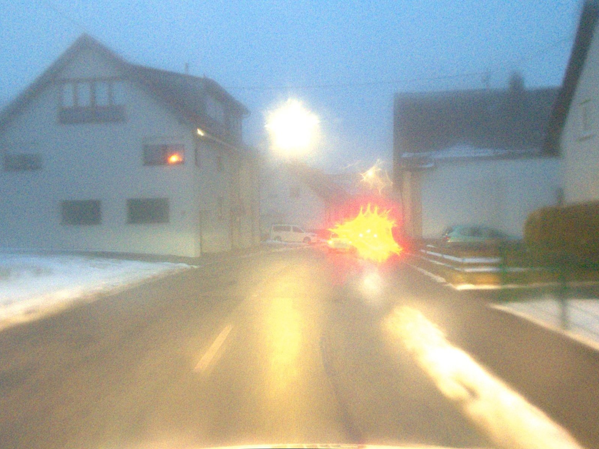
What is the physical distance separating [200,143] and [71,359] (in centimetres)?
2339

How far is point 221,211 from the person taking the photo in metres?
34.8

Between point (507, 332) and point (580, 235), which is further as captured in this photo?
point (580, 235)

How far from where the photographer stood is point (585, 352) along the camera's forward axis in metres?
6.92

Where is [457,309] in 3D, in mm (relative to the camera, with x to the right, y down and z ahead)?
(2848, 1468, 10948)

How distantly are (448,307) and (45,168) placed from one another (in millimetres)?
23610

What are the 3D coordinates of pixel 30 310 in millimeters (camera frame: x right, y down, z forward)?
(-4315, 1316, 9635)

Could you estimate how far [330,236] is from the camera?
37898 mm

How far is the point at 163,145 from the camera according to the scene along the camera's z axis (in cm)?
2853

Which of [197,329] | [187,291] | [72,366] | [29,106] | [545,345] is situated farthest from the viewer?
[29,106]

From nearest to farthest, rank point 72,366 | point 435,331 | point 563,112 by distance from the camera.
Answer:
point 72,366
point 435,331
point 563,112

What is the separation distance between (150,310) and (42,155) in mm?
21383

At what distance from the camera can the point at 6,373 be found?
596 cm

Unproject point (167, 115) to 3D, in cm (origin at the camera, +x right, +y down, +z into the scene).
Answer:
(-616, -486, 2819)

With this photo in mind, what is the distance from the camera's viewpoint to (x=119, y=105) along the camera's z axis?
28.6m

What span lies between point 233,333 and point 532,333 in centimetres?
405

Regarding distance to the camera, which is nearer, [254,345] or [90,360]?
[90,360]

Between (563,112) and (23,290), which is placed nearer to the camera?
(23,290)

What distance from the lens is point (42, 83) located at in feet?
93.8

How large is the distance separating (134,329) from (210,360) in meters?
2.39

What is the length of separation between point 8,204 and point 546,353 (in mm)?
28184

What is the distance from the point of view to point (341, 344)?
7.96 m

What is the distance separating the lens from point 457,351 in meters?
7.03
